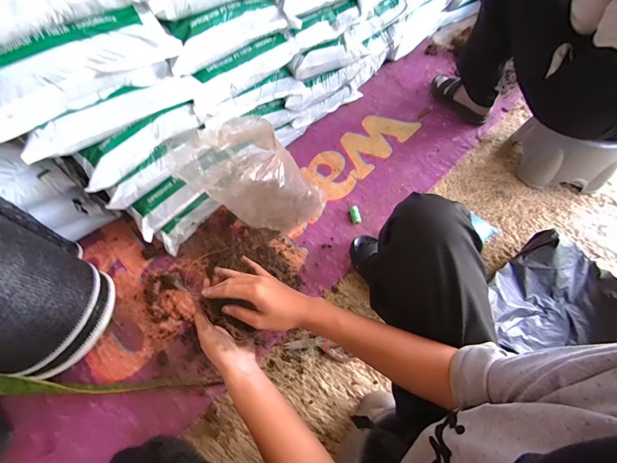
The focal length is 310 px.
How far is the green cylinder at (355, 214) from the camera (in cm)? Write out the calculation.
Opposite edges: (352, 206), (357, 224)
Real size ≈ 5.6 cm
Size in pixels = √((357 − 352)² + (224 − 206)²) = 19 px
Distance from the camera = focal length × real size ÷ size in pixels = 310 × 5.6 ÷ 19 = 91.4 cm
